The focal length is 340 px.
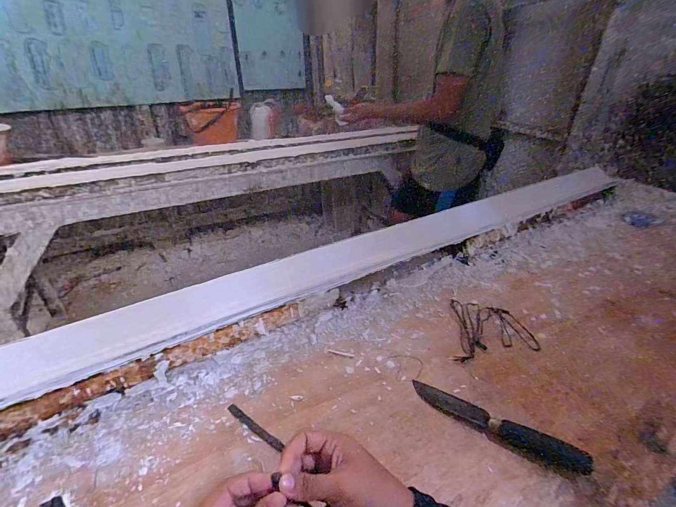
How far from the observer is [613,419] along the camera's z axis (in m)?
0.450

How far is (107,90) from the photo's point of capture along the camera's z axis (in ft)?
5.715

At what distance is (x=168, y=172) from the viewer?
122.6 cm

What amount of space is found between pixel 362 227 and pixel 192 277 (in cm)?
118.0

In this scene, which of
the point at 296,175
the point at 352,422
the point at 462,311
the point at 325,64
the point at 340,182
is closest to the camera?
the point at 352,422

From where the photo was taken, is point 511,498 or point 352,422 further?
point 352,422

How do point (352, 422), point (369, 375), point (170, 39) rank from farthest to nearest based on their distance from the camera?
point (170, 39)
point (369, 375)
point (352, 422)

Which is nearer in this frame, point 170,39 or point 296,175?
point 296,175

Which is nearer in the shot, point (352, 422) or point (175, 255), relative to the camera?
point (352, 422)

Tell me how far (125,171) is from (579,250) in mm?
1396

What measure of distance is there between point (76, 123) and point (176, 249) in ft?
2.770

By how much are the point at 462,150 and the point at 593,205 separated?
492 mm

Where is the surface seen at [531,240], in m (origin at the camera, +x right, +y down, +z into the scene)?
(0.491, -0.032, 0.859)

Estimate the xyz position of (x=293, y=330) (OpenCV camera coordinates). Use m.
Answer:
(-0.077, 0.133, 0.583)

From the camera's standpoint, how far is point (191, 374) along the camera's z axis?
503 millimetres

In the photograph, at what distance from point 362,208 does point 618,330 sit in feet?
6.027

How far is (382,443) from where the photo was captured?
1.395ft

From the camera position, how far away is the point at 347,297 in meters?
0.658

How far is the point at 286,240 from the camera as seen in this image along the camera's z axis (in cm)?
250.3

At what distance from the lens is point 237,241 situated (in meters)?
2.353

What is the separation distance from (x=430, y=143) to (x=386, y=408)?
1.265 m

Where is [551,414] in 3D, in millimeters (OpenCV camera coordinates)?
(292, 220, 461)

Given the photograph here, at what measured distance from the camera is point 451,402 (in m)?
0.472
